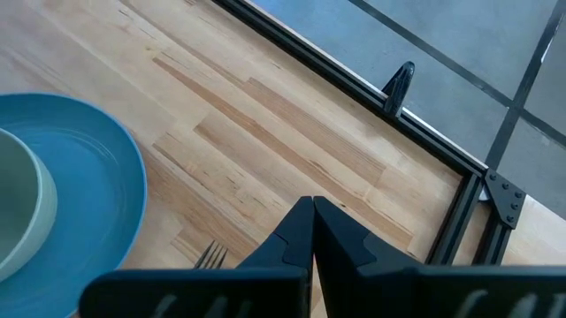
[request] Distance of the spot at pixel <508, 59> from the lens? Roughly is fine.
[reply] About 76 inches.
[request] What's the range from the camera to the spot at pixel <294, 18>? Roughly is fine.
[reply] Maybe 68 inches.
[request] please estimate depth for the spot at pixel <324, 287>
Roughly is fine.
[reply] It's 3 inches away.
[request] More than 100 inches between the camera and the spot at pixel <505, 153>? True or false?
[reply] false
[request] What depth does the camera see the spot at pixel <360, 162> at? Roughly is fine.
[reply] Looks like 16 inches.
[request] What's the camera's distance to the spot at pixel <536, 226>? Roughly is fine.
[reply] Maybe 16 inches.
